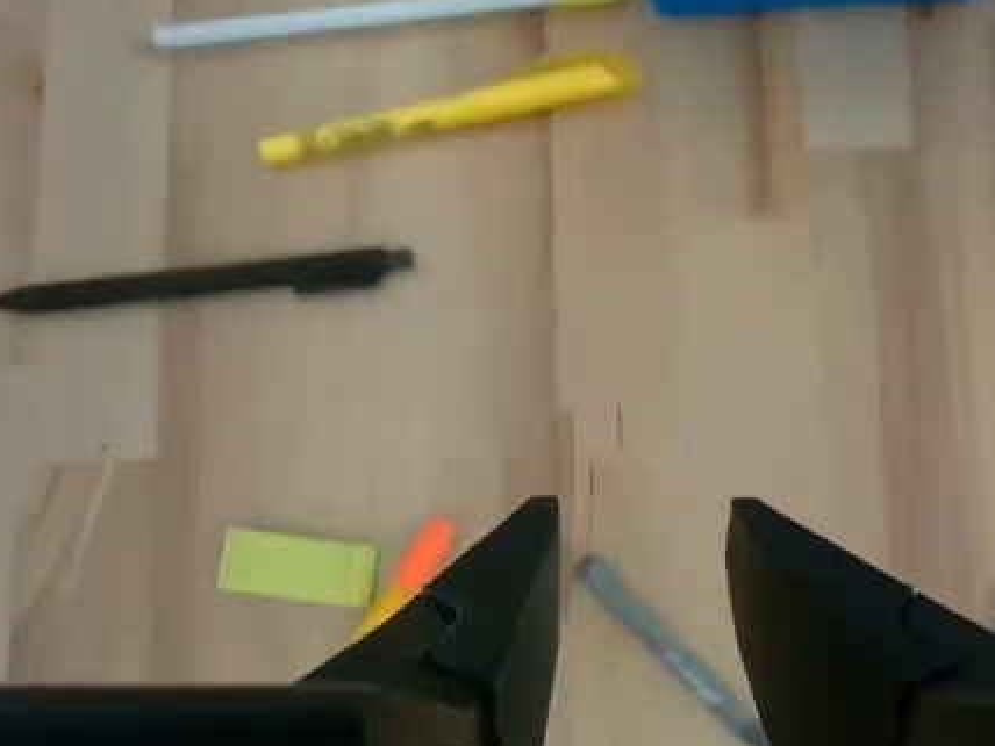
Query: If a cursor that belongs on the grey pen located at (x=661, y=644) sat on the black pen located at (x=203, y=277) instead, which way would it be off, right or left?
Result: left
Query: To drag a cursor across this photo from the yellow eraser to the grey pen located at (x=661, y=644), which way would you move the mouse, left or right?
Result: right
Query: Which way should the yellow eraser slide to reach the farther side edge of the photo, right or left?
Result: right
